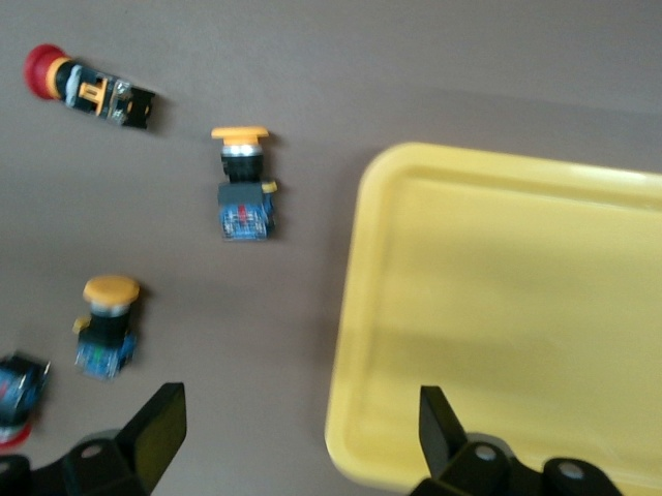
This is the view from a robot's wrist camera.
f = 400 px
my fingertips and the red cap at <41, 70>, less than 0.17 m apart? (yes/no)
No
